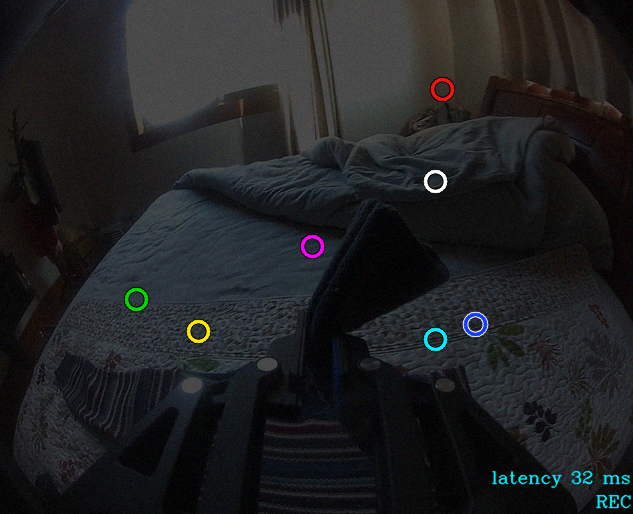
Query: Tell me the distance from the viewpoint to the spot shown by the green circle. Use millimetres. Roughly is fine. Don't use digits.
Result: five hundred sixty millimetres
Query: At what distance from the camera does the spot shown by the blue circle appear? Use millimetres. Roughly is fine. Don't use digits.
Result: three hundred seventy millimetres
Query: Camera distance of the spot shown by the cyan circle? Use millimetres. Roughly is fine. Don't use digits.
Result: three hundred sixty-nine millimetres
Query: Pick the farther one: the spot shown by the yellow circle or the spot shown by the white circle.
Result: the spot shown by the white circle
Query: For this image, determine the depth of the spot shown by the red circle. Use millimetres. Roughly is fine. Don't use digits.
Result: one thousand three hundred forty-two millimetres
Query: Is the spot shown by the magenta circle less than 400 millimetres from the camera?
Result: no
